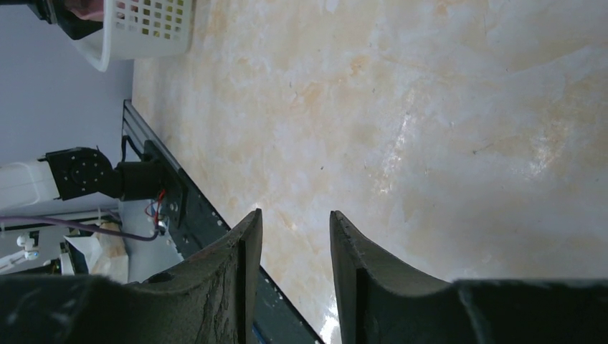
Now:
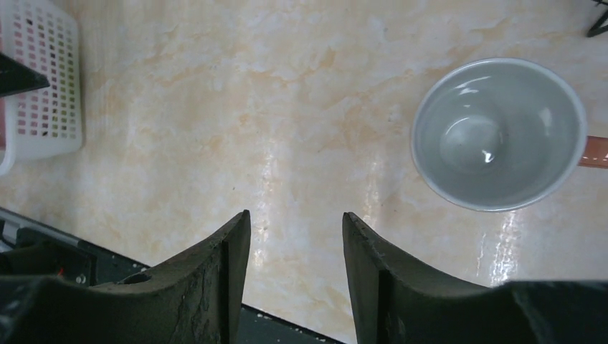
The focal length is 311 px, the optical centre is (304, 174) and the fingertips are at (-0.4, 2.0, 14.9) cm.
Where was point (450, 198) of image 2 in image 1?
out of view
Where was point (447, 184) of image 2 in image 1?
out of view
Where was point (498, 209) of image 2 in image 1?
out of view
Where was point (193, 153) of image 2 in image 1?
[284, 103]
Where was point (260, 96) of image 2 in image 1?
[392, 27]
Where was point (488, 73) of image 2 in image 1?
out of view
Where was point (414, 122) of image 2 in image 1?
out of view
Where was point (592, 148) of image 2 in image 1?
out of view
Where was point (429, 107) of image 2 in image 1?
out of view
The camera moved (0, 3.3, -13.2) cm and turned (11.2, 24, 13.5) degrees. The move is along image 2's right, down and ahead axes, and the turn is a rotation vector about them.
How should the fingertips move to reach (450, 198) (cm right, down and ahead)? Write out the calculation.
Same point in image 1: out of view, so can't triangulate
Depth by eye ≈ 17.0 cm
Right of the camera = (x - centre x) × depth / focal length = (450 - 304) × 17.0 / 311 = 8.0 cm
Down from the camera = (y - centre y) × depth / focal length = (198 - 174) × 17.0 / 311 = 1.3 cm
From the fingertips = (right, down, depth) - fingertips = (8.0, 1.3, 17.0) - (-0.4, 2.0, 14.9) = (8.4, -0.7, 2.1) cm
Would the fingertips close on that exact spot? no
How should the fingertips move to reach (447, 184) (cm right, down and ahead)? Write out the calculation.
Same point in image 1: out of view, so can't triangulate
Depth by eye ≈ 17.6 cm
Right of the camera = (x - centre x) × depth / focal length = (447 - 304) × 17.6 / 311 = 8.1 cm
Down from the camera = (y - centre y) × depth / focal length = (184 - 174) × 17.6 / 311 = 0.6 cm
From the fingertips = (right, down, depth) - fingertips = (8.1, 0.6, 17.6) - (-0.4, 2.0, 14.9) = (8.5, -1.4, 2.7) cm
Would the fingertips close on that exact spot? no
